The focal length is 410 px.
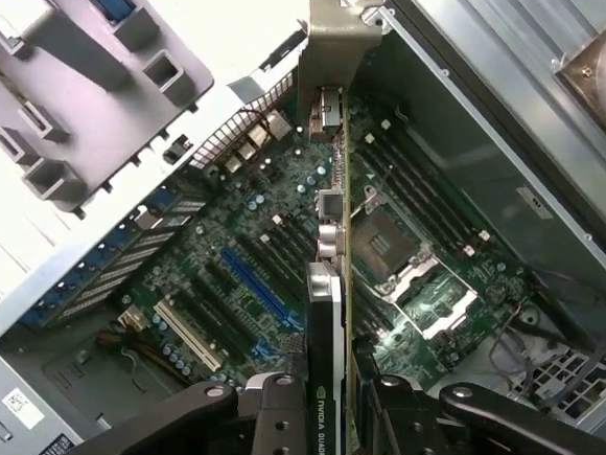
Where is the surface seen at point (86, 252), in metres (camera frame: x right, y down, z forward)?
(-0.135, 0.016, 0.254)

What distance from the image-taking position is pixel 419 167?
0.40m

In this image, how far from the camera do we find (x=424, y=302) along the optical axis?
405 mm

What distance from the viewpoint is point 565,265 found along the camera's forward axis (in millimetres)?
317

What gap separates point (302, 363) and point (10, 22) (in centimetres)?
30.0

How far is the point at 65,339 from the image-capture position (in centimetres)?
32.0

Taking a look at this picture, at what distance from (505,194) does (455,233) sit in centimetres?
8.5

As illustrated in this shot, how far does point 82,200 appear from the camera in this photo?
417 mm

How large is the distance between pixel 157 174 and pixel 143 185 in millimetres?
11

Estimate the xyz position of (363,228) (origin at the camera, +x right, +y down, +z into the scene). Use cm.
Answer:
(5.9, 0.1, 40.3)

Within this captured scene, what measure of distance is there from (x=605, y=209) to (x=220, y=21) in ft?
1.48

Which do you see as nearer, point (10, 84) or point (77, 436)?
point (77, 436)

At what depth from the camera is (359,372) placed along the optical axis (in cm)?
12.4

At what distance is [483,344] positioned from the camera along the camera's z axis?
41.2cm

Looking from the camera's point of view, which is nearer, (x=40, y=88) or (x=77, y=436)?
(x=77, y=436)

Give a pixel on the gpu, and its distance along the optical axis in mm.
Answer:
(326,315), 135 mm

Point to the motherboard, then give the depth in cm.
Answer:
(233, 271), 40.5 cm

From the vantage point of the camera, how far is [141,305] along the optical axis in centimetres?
40.7

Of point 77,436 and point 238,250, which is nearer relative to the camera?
point 77,436
